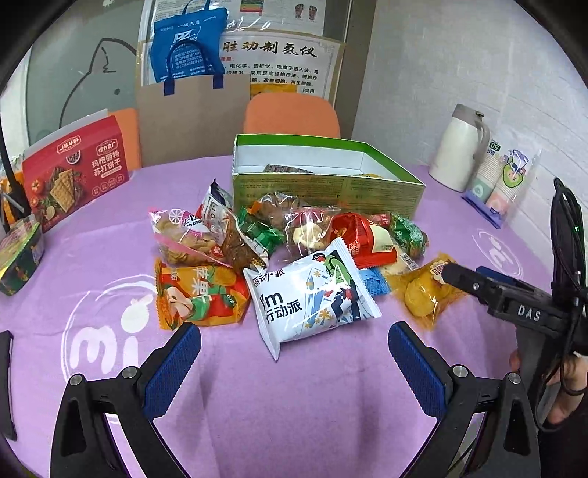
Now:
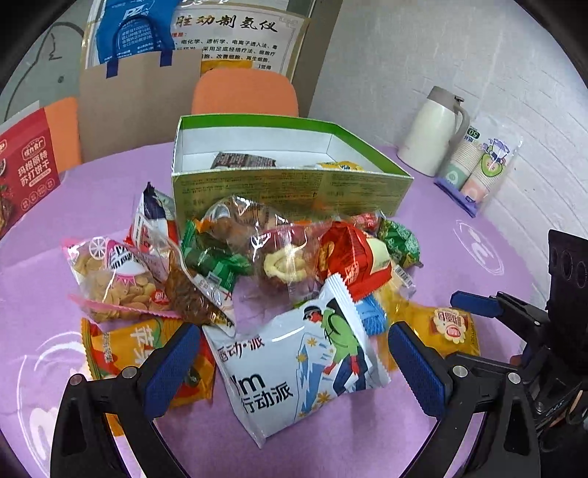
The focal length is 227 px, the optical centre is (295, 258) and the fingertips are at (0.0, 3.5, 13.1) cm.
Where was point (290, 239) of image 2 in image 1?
[311, 218]
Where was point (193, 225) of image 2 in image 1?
[245, 211]
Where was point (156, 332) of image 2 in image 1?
[211, 271]
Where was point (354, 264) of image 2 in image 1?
[355, 241]
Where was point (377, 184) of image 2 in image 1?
[391, 189]
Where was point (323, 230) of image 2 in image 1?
[335, 214]
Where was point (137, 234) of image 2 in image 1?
[206, 209]
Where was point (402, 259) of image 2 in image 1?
[408, 248]
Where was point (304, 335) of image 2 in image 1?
[311, 269]
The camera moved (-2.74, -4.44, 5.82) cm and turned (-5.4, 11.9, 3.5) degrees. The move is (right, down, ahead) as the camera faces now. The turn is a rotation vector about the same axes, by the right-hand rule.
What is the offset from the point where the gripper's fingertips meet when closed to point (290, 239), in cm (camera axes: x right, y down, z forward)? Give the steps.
In image 1: (311, 218)
Lens distortion: small
With the camera's turn undone = (311, 218) rotated by (5.4, -11.9, -3.5) degrees = (260, 196)
Shift in y = 196 - 239 = -43 px
Pixels from centre = 196 - 258 = -62 px
Depth = (focal length * move down - pixels from centre * move ahead) / shift = (227 * (-4.44) - (-62) * 5.82) / (-43) = (-1007.88 - (-360.84)) / (-43) = -647.04 / (-43) = 15.0 cm
Right of the camera = (x - centre x) * depth / focal length = (290 - 295) * 15.0 / 227 = -0.3 cm
Down from the camera = (y - centre y) * depth / focal length = (239 - 258) * 15.0 / 227 = -1.3 cm
From the fingertips = (right, down, depth) - fingertips = (-0.3, -1.3, 15.0) - (0.0, 3.5, 13.1) = (-0.3, -4.8, 1.9) cm
If I closed now, would that point be between the fingertips? no
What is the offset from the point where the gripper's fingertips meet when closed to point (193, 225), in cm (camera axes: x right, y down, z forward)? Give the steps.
In image 1: (245, 211)
Lens distortion: small
With the camera's turn undone = (245, 211) rotated by (5.4, -11.9, -3.5) degrees = (187, 189)
Shift in y = 189 - 225 = -36 px
Pixels from centre = 189 - 258 = -69 px
Depth = (focal length * move down - pixels from centre * move ahead) / shift = (227 * (-4.44) - (-69) * 5.82) / (-36) = (-1007.88 - (-401.58)) / (-36) = -606.3 / (-36) = 16.8 cm
Right of the camera: about -8.3 cm
Down from the camera: about -2.6 cm
From the fingertips = (right, down, depth) - fingertips = (-8.3, -2.6, 16.8) - (0.0, 3.5, 13.1) = (-8.3, -6.1, 3.7) cm
If I closed now, would that point be between the fingertips? no
